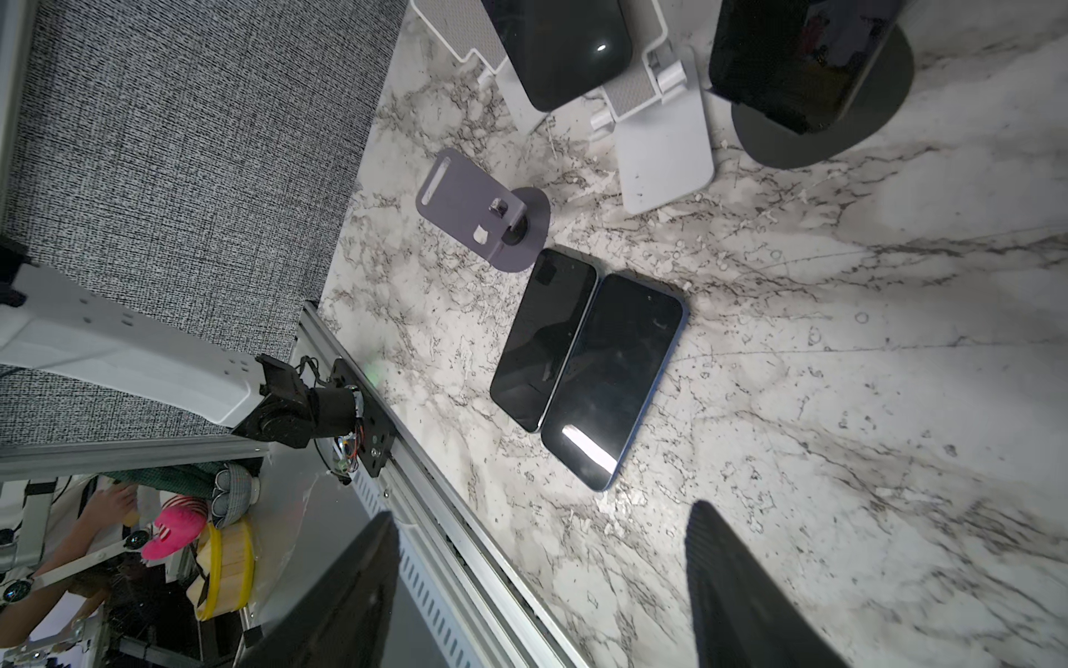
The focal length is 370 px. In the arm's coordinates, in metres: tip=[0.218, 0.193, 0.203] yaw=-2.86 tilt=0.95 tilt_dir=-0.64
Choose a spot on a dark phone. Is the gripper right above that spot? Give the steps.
Dark phone: at (565, 40)
Going straight down, the gripper lands at: (709, 461)
Error right in the image: about -0.027 m
Error up in the image: about 0.232 m
Image right, in the arm's axes = (cos(yaw), sin(yaw)) = (cos(-2.86), sin(-2.86)) = (-0.961, -0.278)
Image up, in the arm's axes = (-sin(yaw), cos(yaw)) = (0.278, -0.961)
Move = error right * image right + error up * image up = -0.027 * (-0.961, -0.278) + 0.232 * (0.278, -0.961) = (0.090, -0.215) m
Goal = tip + move = (0.218, 0.193) + (0.090, -0.215) = (0.308, -0.022) m
Distance to move = sqrt(0.090^2 + (-0.215)^2) = 0.233 m
Lined up (within 0.02 m)? 0.233 >= 0.02, so no
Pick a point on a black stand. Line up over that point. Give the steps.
Black stand: at (780, 149)
Going straight down, the gripper lands at: (709, 461)
Error right in the image: about 0.064 m
Error up in the image: about 0.177 m
Image right, in the arm's axes = (cos(yaw), sin(yaw)) = (cos(-2.86), sin(-2.86)) = (-0.961, -0.278)
Image up, in the arm's axes = (-sin(yaw), cos(yaw)) = (0.278, -0.961)
Move = error right * image right + error up * image up = 0.064 * (-0.961, -0.278) + 0.177 * (0.278, -0.961) = (-0.012, -0.188) m
Goal = tip + move = (0.218, 0.193) + (-0.012, -0.188) = (0.206, 0.005) m
Distance to move = sqrt((-0.012)^2 + (-0.188)^2) = 0.188 m
Lined up already (within 0.02 m)? 0.188 >= 0.02, so no
